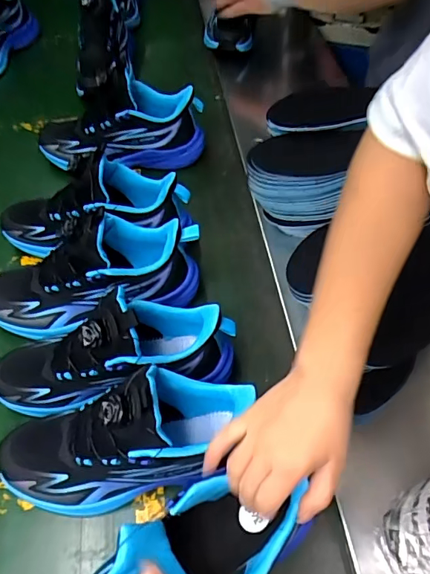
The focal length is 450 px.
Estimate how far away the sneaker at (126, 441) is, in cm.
39.9
